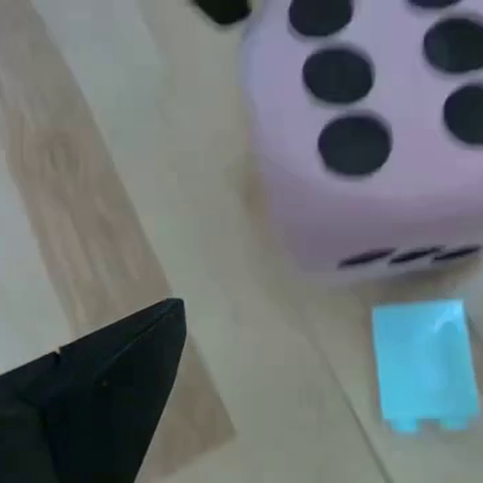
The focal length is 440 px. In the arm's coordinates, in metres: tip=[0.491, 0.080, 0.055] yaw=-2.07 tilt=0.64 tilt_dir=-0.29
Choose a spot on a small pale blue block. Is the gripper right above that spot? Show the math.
Small pale blue block: at (425, 365)
Where the gripper would land: (360, 334)
Offset right in the picture ≈ 0.022 m
Offset up in the picture ≈ -0.012 m
Picture right, in the arm's axes = (cos(yaw), sin(yaw)) = (cos(-2.07), sin(-2.07)) = (-0.479, -0.878)
Picture up, in the arm's axes = (-sin(yaw), cos(yaw)) = (0.878, -0.479)
Move = offset right × picture right + offset up × picture up = 0.022 × (-0.479, -0.878) + (-0.012) × (0.878, -0.479) = (-0.021, -0.014) m
Target = tip + move = (0.491, 0.080) + (-0.021, -0.014) = (0.470, 0.066) m
Length of the move = √((-0.021)² + (-0.014)²) = 0.025 m
Lined up (within 0.02 m)? 0.025 ≥ 0.02, so no
